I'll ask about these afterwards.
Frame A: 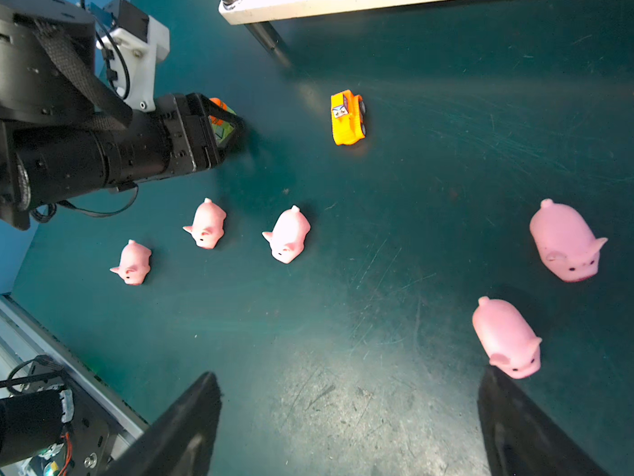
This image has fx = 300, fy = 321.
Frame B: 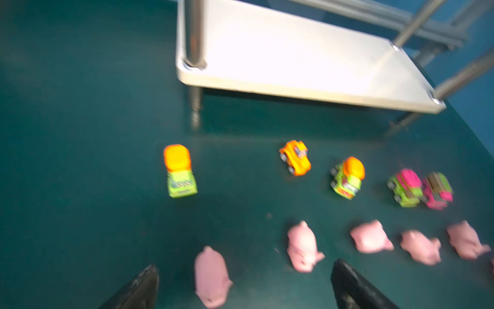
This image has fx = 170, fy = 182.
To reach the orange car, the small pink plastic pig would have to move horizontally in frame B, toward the right.
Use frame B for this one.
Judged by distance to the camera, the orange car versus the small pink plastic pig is farther.
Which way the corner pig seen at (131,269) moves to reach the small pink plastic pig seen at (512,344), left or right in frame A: right.
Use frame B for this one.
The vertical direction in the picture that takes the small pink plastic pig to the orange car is up.
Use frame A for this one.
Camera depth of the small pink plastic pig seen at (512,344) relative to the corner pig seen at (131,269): closer.
